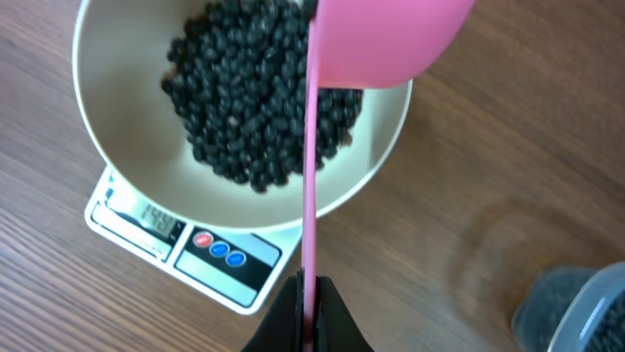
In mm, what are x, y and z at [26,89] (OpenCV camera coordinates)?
(-228, -69, 253)

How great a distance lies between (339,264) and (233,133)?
138mm

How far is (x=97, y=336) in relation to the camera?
256 millimetres

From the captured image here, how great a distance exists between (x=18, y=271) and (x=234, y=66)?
245 millimetres

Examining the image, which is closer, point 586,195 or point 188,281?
point 188,281

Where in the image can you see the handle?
(312, 196)

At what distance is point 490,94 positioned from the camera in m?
0.265

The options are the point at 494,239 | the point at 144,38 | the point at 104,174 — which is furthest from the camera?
the point at 494,239

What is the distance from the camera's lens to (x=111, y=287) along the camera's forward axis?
0.256m

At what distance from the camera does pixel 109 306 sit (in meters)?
0.256

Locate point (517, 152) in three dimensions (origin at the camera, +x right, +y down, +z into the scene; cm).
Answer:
(17.6, -2.0, 26.6)

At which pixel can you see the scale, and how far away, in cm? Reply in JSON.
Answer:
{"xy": [225, 269], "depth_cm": 24.0}

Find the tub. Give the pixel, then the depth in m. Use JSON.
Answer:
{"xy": [586, 313], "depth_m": 0.195}

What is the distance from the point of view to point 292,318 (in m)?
0.067

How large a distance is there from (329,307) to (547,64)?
11.96 inches

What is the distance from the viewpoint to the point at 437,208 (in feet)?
0.866

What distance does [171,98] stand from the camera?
0.208 meters

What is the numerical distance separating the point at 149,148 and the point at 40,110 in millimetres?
144

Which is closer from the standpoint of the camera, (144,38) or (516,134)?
(144,38)

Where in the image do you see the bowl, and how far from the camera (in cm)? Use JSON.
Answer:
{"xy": [107, 108], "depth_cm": 16.6}

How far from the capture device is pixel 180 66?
0.681ft

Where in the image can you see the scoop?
(380, 39)
